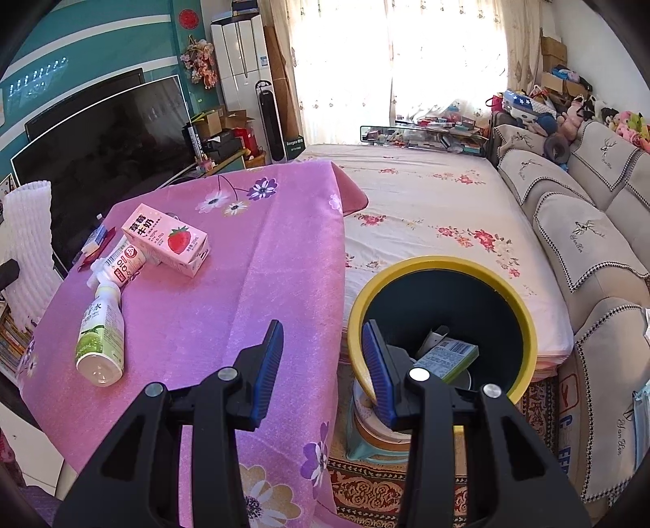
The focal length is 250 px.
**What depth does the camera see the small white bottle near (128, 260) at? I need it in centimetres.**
~28.6 cm.

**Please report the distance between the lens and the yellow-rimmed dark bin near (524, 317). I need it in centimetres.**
~22.6 cm.

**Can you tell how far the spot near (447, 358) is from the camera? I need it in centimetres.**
~33.4 cm.

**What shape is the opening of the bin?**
The opening of the bin is round.

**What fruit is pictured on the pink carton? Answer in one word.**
Strawberry

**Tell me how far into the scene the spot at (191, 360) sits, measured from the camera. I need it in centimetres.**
~20.2 cm.

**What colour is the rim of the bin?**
Yellow

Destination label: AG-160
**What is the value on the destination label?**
AG-160

